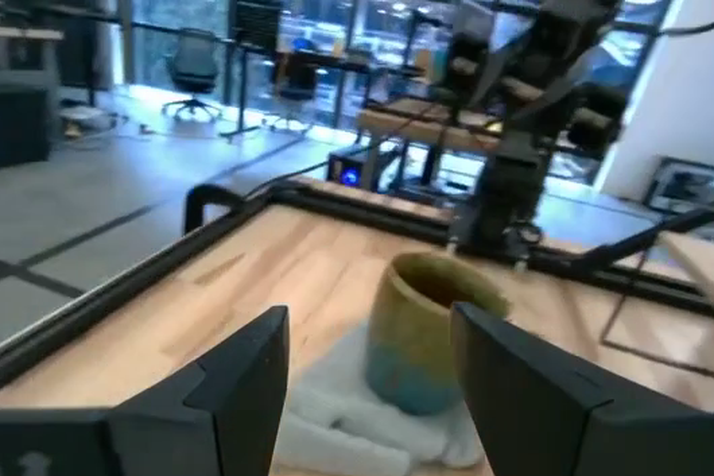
the mug near column 434, row 332 forward separation from the gripper tips along the approach axis ... 16.9 centimeters
gripper centering move for the mug near column 434, row 332 ... right: 6.4 centimeters, down: 10.4 centimeters
